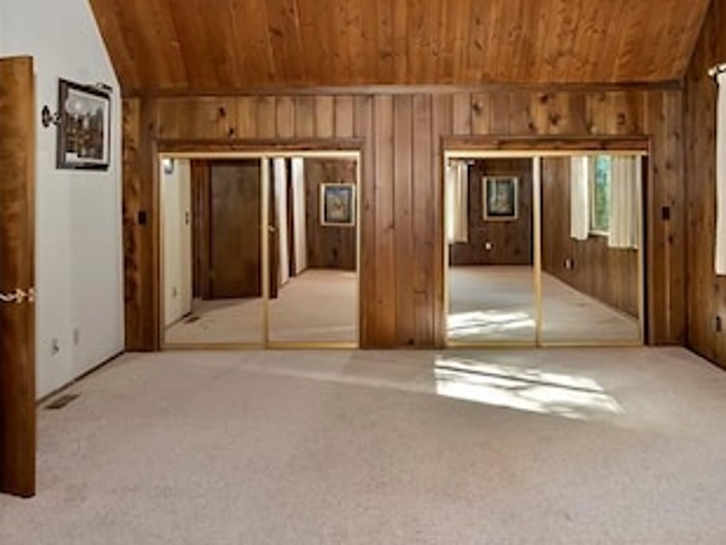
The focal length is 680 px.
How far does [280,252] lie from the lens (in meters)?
9.01

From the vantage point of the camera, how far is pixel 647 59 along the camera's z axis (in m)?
5.37

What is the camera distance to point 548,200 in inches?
369

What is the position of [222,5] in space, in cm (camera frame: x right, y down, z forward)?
(-106, -203, 504)

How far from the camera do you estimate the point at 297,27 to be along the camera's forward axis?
519cm

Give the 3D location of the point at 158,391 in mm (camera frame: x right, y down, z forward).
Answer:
(-1406, 802, 4975)

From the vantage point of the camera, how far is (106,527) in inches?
117

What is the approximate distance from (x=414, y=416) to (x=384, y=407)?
273mm

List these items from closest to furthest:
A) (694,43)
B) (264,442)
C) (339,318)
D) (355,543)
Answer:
1. (355,543)
2. (264,442)
3. (694,43)
4. (339,318)

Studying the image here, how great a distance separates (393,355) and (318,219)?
4859 millimetres

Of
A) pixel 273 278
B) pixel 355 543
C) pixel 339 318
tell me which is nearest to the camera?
pixel 355 543

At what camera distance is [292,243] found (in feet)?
31.8

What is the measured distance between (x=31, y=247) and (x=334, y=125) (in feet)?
10.5

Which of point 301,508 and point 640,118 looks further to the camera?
point 640,118

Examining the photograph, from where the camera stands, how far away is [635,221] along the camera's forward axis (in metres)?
6.09

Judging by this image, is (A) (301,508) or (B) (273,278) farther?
(B) (273,278)

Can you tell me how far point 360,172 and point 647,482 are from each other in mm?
3599

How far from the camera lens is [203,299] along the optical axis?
8496 mm

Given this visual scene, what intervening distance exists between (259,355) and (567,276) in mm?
4761

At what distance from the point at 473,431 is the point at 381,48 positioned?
3.12 metres

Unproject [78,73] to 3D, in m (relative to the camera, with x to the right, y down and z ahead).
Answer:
(-2.11, -1.50, 5.11)

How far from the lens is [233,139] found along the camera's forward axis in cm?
601

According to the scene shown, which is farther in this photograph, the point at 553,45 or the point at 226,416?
the point at 553,45
